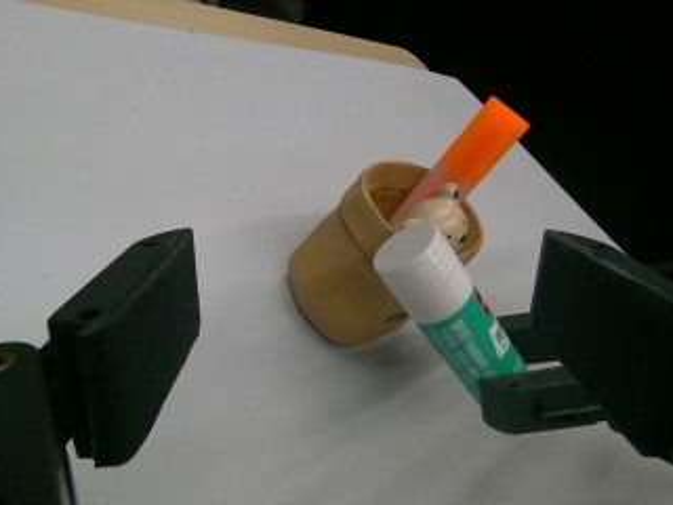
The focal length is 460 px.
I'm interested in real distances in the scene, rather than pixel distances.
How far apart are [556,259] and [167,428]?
15.9cm

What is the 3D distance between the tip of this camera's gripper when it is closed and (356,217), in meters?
0.102

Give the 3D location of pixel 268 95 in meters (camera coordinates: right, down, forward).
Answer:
(-0.057, -0.130, 0.380)

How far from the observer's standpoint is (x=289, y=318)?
24.5 centimetres

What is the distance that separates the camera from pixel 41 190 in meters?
0.225

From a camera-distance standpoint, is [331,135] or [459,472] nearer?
[459,472]

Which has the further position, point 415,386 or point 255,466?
point 415,386

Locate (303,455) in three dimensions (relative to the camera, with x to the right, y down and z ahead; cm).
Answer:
(-1.4, 9.0, 20.2)

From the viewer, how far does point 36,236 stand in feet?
0.686

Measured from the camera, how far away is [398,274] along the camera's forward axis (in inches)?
6.07

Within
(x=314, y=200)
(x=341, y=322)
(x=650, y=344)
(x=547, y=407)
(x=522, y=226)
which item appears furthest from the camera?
(x=522, y=226)

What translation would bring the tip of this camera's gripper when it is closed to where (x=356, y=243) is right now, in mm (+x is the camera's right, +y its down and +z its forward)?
(-1, -6, 103)

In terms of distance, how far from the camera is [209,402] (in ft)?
0.648

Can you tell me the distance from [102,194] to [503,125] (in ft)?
0.685

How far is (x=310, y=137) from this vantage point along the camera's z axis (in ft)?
1.206

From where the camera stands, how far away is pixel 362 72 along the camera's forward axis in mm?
500

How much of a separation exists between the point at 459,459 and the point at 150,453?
154 millimetres

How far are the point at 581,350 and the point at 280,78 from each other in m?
0.374

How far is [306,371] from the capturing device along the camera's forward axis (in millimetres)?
230

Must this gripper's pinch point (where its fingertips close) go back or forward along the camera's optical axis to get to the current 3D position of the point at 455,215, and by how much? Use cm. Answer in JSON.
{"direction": "forward", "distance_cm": 7.8}

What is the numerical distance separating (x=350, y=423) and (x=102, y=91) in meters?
0.253

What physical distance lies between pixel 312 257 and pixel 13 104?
18.7 cm

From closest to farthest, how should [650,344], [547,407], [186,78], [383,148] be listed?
[650,344], [547,407], [186,78], [383,148]

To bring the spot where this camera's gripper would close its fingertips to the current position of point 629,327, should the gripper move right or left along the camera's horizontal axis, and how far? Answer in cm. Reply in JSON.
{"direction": "right", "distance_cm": 4.0}

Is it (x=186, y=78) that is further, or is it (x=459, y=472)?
(x=186, y=78)

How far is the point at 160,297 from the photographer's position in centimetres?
8.0

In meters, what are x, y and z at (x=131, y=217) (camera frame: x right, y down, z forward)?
(-0.108, -0.018, 0.240)
